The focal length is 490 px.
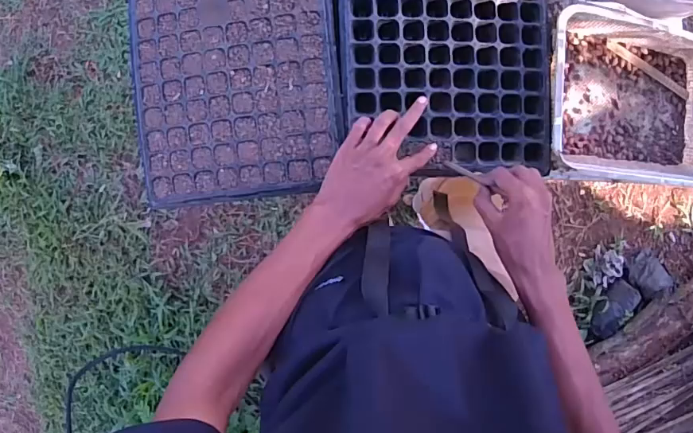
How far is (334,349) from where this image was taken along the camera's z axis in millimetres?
368

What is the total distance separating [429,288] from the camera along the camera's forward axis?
426mm

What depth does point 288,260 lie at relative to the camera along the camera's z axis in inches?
18.59

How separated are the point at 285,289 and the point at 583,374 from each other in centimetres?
30.6

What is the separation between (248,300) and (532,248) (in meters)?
0.29

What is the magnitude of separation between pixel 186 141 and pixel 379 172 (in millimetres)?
265

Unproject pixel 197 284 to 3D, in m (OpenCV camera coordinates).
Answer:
(-0.457, 0.203, 1.441)

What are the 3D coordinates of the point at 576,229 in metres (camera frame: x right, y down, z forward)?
(0.687, 0.029, 1.350)

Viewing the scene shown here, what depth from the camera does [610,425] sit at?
38.7 centimetres

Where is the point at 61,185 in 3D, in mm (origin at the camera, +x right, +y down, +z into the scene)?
(-926, -118, 1398)

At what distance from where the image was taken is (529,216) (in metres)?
0.48

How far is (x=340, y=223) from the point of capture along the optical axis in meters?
0.52

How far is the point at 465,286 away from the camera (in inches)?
17.28

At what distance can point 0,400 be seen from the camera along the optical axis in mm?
1612

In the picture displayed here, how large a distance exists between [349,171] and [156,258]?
1123 millimetres

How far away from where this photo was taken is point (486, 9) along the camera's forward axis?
0.60m
